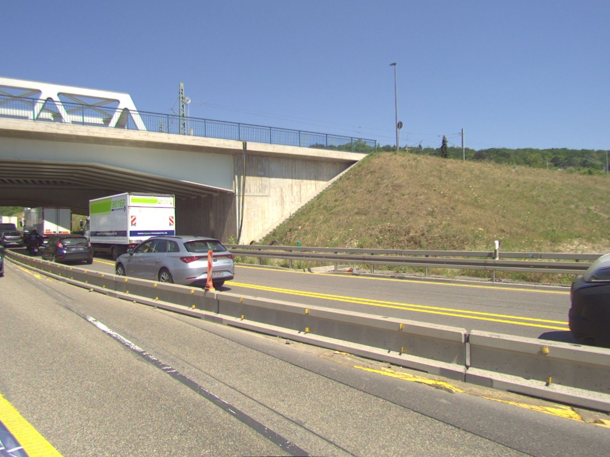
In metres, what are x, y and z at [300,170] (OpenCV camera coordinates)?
(-0.39, -4.48, 30.27)

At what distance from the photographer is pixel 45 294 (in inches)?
372

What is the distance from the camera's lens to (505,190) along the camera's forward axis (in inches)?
1153

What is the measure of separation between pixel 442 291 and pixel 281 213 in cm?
2023

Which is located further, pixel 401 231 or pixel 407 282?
pixel 401 231

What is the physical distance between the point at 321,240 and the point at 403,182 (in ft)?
22.4

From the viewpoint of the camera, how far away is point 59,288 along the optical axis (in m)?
10.6

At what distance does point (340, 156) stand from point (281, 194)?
19.1ft

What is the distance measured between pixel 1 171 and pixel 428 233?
89.0 ft

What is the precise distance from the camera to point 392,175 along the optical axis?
26.3 m

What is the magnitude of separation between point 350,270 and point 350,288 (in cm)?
531

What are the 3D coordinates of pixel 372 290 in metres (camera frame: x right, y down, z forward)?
(1.81, 1.61, 10.34)

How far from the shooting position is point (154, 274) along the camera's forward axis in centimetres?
973

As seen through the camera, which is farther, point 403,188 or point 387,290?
point 403,188

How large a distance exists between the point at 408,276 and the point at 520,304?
551 centimetres

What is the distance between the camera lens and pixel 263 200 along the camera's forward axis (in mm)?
28595

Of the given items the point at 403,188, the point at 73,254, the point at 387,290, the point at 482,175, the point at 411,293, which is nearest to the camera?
the point at 411,293

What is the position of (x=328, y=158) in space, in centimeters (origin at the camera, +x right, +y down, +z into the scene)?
(184, -544, 3045)

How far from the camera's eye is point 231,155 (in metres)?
27.6

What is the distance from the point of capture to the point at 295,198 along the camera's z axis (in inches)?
1179

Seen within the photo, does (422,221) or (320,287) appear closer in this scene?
(320,287)

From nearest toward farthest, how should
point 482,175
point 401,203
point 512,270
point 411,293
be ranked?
point 411,293 → point 512,270 → point 401,203 → point 482,175

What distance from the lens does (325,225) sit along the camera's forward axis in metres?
24.1
